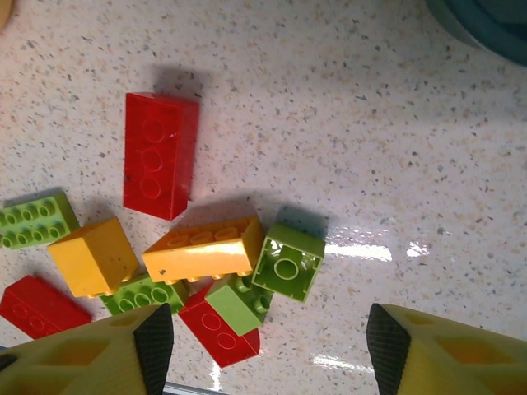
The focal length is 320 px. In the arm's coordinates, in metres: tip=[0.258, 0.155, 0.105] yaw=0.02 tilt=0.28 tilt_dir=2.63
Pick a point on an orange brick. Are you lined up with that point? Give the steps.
Orange brick: at (202, 251)
Going straight down, the gripper lands at: (309, 209)
Gap right in the picture ~ -0.052 m
Gap up in the picture ~ -0.017 m
Picture right, in the arm's axes = (cos(yaw), sin(yaw)) = (cos(0.02), sin(0.02)) = (1.000, 0.020)
Picture up, in the arm's axes = (-sin(yaw), cos(yaw)) = (-0.020, 1.000)
Move = gap right * picture right + gap up * picture up = -0.052 * (1.000, 0.020) + (-0.017) * (-0.020, 1.000) = (-0.052, -0.018) m
New position = tip + move = (0.258, 0.155) + (-0.052, -0.018) = (0.206, 0.137) m
Length of the move = sqrt((-0.052)**2 + (-0.018)**2) = 0.055 m
Lined up (within 0.02 m)? 0.055 >= 0.02, so no
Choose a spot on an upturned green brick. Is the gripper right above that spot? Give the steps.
Upturned green brick: at (286, 263)
Going straight down, the gripper lands at: (309, 209)
Gap right in the picture ~ -0.010 m
Gap up in the picture ~ -0.029 m
Picture right, in the arm's axes = (cos(yaw), sin(yaw)) = (cos(0.02), sin(0.02)) = (1.000, 0.020)
Picture up, in the arm's axes = (-sin(yaw), cos(yaw)) = (-0.020, 1.000)
Move = gap right * picture right + gap up * picture up = -0.010 * (1.000, 0.020) + (-0.029) * (-0.020, 1.000) = (-0.009, -0.029) m
New position = tip + move = (0.258, 0.155) + (-0.009, -0.029) = (0.249, 0.126) m
Length of the move = sqrt((-0.009)**2 + (-0.029)**2) = 0.030 m
Lined up (within 0.02 m)? 0.030 >= 0.02, so no
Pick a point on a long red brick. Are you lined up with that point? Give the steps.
Long red brick: at (160, 155)
Going straight down, the gripper lands at: (309, 209)
Gap right in the picture ~ -0.075 m
Gap up in the picture ~ 0.033 m
Picture right, in the arm's axes = (cos(yaw), sin(yaw)) = (cos(0.02), sin(0.02)) = (1.000, 0.020)
Picture up, in the arm's axes = (-sin(yaw), cos(yaw)) = (-0.020, 1.000)
Move = gap right * picture right + gap up * picture up = -0.075 * (1.000, 0.020) + 0.033 * (-0.020, 1.000) = (-0.076, 0.032) m
New position = tip + move = (0.258, 0.155) + (-0.076, 0.032) = (0.182, 0.187) m
Length of the move = sqrt((-0.076)**2 + 0.032**2) = 0.082 m
Lined up (within 0.02 m)? 0.082 >= 0.02, so no
